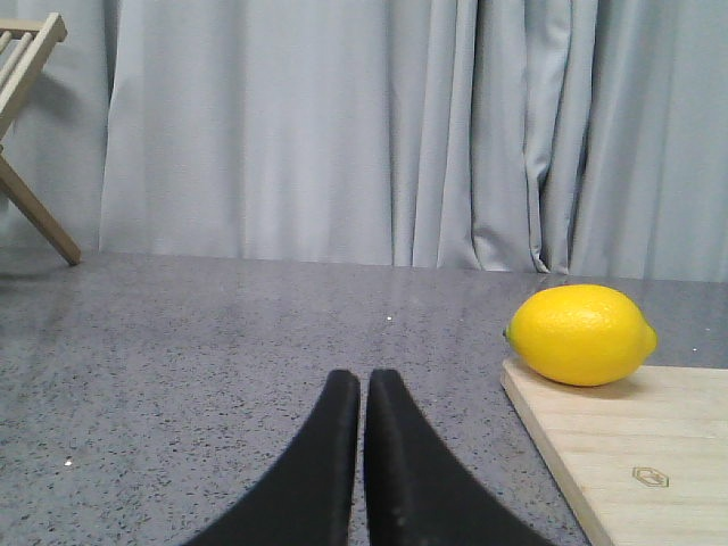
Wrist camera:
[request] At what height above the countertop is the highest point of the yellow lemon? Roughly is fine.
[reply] 8 cm
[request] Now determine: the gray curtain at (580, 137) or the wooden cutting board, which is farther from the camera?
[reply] the gray curtain
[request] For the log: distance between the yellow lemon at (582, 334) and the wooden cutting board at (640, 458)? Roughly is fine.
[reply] 8 cm
